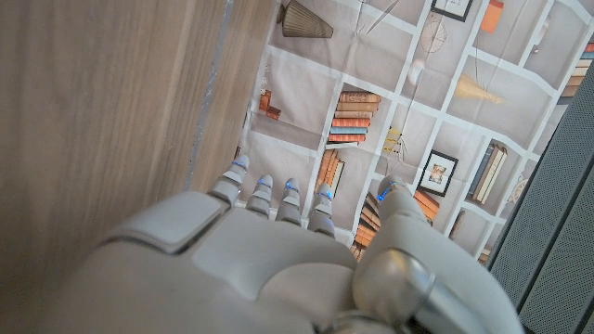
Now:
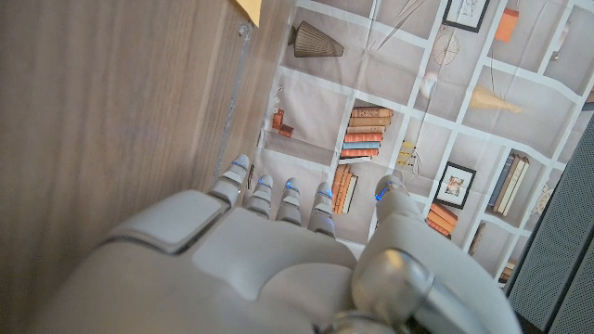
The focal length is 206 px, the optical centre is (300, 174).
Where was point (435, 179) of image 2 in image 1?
[419, 167]
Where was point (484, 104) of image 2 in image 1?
[468, 94]
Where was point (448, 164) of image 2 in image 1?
[432, 152]
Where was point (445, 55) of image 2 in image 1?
[433, 42]
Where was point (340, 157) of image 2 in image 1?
[327, 141]
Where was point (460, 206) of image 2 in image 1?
[442, 194]
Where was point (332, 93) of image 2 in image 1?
[321, 75]
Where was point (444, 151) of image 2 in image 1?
[428, 139]
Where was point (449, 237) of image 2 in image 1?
[432, 224]
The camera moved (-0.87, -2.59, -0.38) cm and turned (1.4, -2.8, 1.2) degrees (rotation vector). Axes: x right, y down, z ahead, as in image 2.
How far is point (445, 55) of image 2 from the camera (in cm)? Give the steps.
In image 1: (433, 42)
Lens distortion: small, but non-square pixels can throw off triangulation
Depth ≈ 51.2 cm
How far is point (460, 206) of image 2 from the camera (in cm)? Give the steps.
In image 1: (442, 194)
Lens distortion: small
Without the rotation = (442, 194) rotated by (-1.4, 2.8, -1.2) degrees = (458, 197)
Disparity in y = 197 - 206 = -9 px, too small to triangulate
Depth ≈ 59.8 cm
